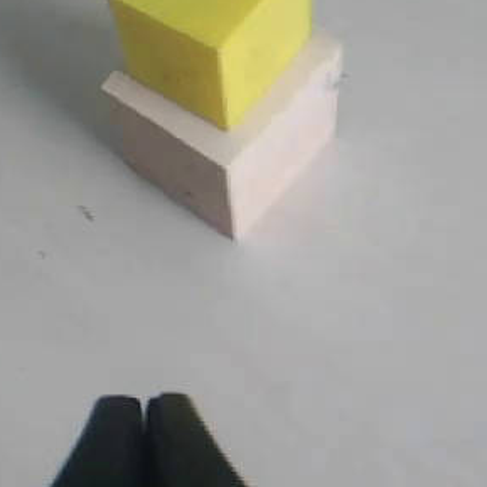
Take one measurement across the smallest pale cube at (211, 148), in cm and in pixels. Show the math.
Actual span ≈ 10.8 cm
Edge pixels: (130, 164), (334, 125)
Span in the image = √((334 - 130)² + (164 - 125)²) = 208 px
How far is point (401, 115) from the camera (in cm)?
44.6
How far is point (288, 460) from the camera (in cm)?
38.0
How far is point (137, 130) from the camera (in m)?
0.407
